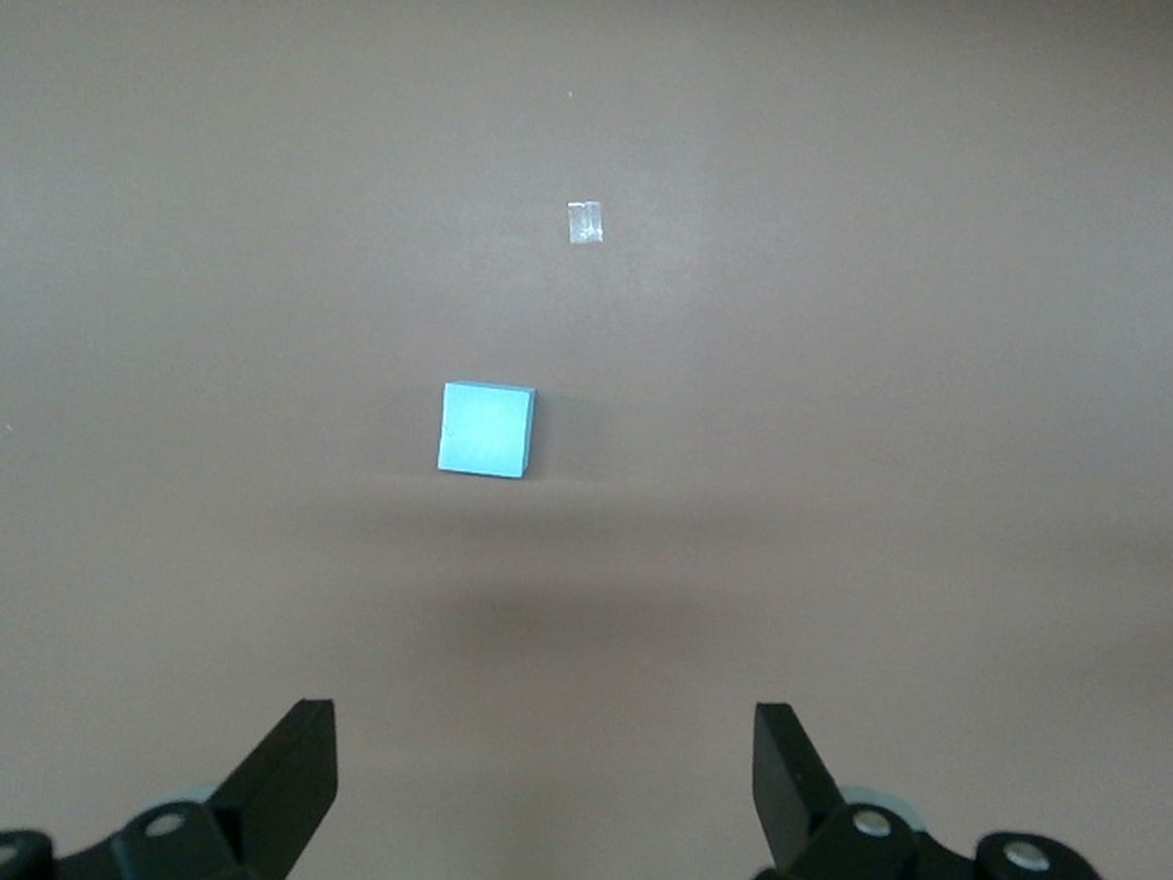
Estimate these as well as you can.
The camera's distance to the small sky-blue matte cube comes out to 50 centimetres.
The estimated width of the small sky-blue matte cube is 6 centimetres.
